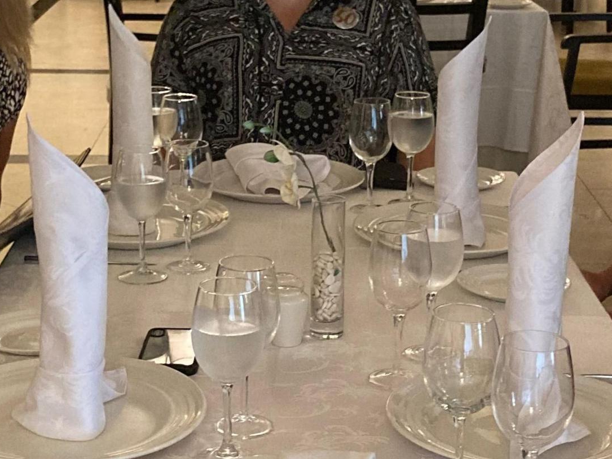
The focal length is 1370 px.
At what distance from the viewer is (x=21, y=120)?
20.2ft

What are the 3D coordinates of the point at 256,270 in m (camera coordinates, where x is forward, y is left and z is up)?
(1.48, 0.05, -0.04)

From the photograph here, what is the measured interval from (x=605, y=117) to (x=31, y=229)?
4.00 metres

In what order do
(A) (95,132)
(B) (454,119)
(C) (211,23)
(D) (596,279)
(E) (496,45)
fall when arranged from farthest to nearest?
(A) (95,132), (E) (496,45), (C) (211,23), (D) (596,279), (B) (454,119)

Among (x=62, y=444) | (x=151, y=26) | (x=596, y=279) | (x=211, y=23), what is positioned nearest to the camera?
(x=62, y=444)

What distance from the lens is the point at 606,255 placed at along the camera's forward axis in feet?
14.5

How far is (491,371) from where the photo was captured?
4.32 feet

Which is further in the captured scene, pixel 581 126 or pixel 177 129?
pixel 177 129

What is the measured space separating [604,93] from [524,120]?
0.32 metres

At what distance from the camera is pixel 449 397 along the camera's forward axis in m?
1.33

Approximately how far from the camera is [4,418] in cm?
152

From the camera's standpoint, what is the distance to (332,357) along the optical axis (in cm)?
173

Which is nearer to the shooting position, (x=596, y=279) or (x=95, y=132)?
(x=596, y=279)

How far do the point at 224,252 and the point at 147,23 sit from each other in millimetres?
6175

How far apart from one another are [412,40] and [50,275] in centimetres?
196

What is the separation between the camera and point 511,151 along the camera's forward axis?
480 cm

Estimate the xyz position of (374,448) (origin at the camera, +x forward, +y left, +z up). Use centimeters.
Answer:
(148, -7, -23)

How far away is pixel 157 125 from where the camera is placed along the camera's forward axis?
2250 mm

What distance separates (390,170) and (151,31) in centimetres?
581

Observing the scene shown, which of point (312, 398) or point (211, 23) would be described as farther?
point (211, 23)

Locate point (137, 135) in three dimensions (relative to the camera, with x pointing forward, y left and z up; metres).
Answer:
(2.20, 0.27, 0.15)

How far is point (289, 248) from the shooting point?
7.00 ft

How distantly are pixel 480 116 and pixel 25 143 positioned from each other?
6.39 feet
